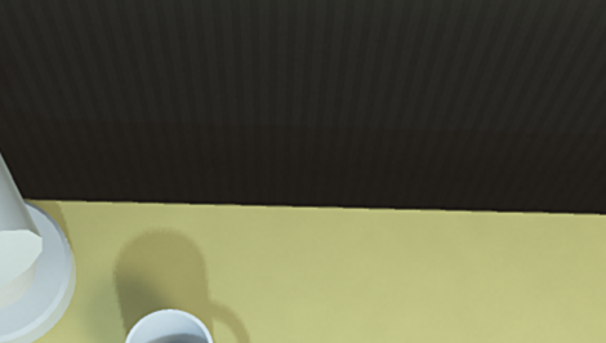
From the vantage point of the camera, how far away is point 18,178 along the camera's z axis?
130.3 cm

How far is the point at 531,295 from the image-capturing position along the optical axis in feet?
3.160

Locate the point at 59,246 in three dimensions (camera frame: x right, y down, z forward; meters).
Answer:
(-0.212, 0.066, 0.932)

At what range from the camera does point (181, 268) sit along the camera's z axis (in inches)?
37.95

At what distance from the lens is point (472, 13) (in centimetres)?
95.4

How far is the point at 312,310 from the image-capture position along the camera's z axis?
0.952 meters

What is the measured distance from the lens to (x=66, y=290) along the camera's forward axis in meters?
0.923

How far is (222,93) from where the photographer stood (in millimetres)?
1097

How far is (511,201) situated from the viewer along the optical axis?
1346 mm

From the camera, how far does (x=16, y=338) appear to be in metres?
0.903
